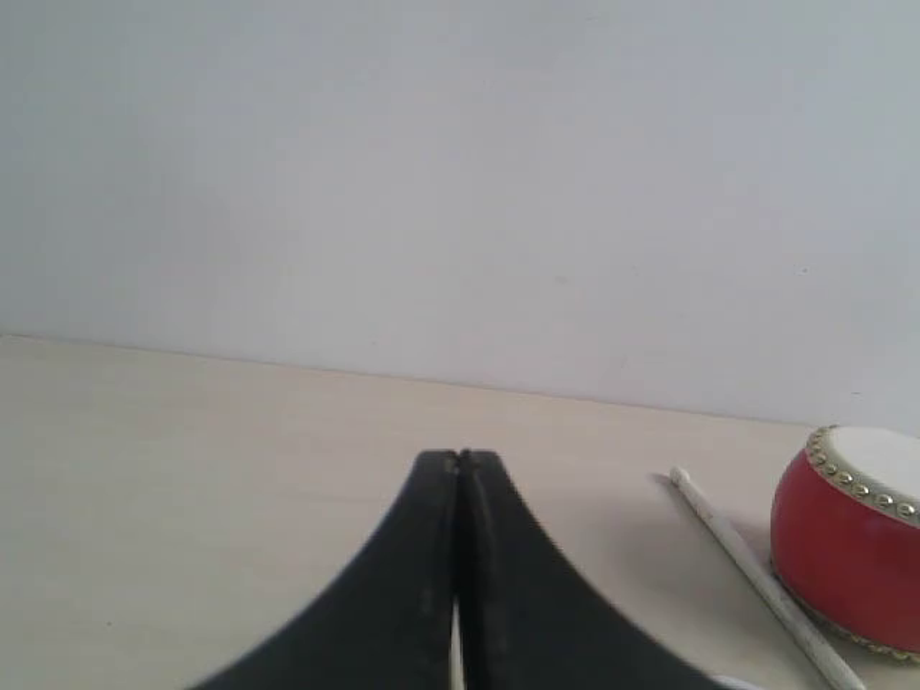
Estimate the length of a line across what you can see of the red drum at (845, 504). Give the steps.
True size ≈ 12.4 cm
Edge pixels: (845, 427), (845, 634)
Size in the image = 634 - 427 = 207 px
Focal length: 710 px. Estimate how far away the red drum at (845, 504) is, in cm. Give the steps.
Distance = focal length * true size / size in the image = 710 * 12.4 / 207 = 42.5 cm
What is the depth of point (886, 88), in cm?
62.9
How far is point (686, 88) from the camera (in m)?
0.624
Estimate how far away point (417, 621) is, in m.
0.069
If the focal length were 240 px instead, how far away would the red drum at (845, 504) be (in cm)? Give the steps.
Distance = focal length * true size / size in the image = 240 * 12.4 / 207 = 14.4 cm
